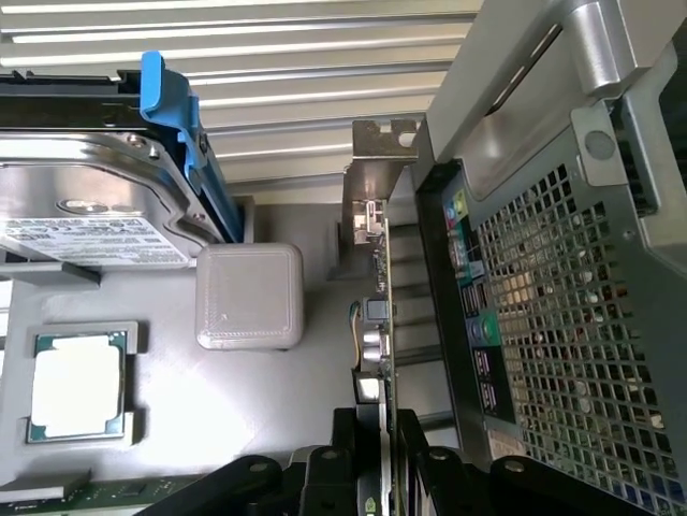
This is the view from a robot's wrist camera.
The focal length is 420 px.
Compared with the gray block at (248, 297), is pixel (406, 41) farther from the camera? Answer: Yes.
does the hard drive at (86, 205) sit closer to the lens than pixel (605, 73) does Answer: No.
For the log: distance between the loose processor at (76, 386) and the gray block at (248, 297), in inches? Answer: About 6.5 inches.
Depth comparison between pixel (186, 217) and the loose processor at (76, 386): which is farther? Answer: The loose processor at (76, 386).
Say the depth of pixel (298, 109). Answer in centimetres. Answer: About 28.8 centimetres.
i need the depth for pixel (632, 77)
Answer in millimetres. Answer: About 117 millimetres.
